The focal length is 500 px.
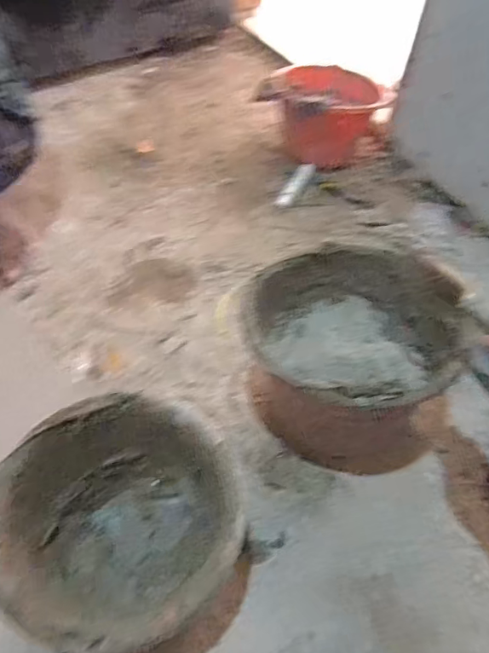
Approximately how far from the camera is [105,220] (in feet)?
3.30

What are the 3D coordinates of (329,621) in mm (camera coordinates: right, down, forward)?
(102, 356, 598)

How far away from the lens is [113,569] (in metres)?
0.58

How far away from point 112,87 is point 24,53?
221mm

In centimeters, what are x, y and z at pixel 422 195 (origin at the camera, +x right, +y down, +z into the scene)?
(39.8, -29.3, 111.1)

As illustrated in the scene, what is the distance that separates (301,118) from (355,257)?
0.54 metres

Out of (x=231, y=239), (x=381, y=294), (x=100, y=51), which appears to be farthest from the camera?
(x=100, y=51)

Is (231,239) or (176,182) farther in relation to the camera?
(176,182)

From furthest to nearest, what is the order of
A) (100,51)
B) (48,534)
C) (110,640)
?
1. (100,51)
2. (48,534)
3. (110,640)

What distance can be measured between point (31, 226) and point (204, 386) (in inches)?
19.66

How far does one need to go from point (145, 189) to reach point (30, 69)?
0.51 m

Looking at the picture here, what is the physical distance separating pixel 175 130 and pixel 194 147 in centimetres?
9.3

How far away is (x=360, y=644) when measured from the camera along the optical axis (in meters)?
0.59

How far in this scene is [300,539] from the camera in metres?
0.64

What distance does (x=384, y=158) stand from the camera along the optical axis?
1.13 meters

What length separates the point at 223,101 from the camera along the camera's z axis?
1.28 metres

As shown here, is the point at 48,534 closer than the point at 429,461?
Yes

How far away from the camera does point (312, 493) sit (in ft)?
2.21

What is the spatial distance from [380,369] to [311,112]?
2.399 feet

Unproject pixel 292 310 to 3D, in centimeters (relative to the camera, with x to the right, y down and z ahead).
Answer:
(7.2, -2.4, 74.6)

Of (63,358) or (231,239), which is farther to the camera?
(231,239)

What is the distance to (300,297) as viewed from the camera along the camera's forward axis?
75.4cm

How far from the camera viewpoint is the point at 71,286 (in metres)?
0.89
